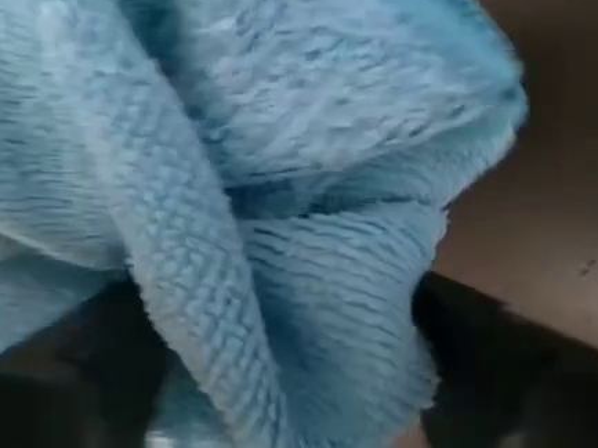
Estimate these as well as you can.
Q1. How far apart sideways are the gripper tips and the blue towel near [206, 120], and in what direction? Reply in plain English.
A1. Measured left/right from the fingertips, the blue towel near [206, 120] sits 0.015 metres to the left.

